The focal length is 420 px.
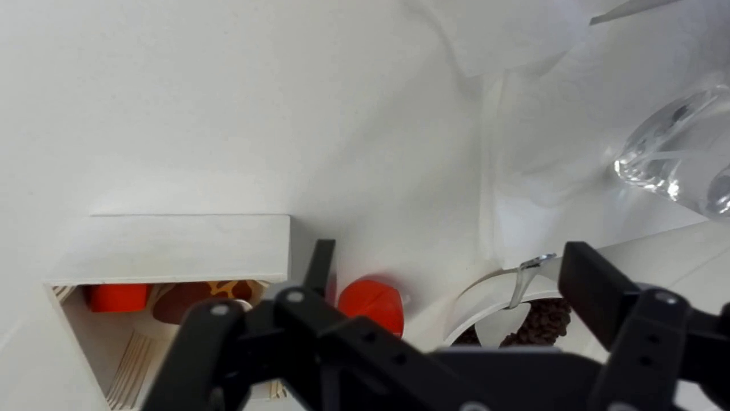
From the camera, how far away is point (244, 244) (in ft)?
0.87

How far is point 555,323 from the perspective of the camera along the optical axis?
37.2cm

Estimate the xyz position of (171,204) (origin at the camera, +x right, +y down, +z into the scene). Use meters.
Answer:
(-0.129, -0.001, 0.281)

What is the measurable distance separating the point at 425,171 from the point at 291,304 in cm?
19.5

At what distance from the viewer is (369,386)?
84mm

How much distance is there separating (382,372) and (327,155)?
20.6 cm

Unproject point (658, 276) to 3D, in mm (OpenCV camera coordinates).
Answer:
(270, 65, 383)

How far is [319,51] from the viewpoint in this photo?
23.5cm

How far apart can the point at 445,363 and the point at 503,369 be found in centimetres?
1.3

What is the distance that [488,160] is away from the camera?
28.8 cm

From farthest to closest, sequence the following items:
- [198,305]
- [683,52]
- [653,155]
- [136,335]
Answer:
[136,335] > [653,155] > [683,52] > [198,305]

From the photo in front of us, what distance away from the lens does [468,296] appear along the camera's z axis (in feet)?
1.17

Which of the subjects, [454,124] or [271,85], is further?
[454,124]

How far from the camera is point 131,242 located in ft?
0.86

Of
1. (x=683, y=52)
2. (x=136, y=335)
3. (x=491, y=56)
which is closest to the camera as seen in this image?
(x=491, y=56)

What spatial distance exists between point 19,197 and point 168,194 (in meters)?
0.09

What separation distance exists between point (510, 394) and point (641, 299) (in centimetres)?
5.7

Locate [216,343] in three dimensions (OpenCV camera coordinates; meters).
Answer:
(-0.033, 0.031, 0.094)

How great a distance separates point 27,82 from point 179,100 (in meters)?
0.08

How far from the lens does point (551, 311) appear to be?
368 mm

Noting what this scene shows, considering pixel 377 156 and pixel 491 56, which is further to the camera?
pixel 377 156

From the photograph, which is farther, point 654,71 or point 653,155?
point 653,155

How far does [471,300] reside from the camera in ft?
1.16
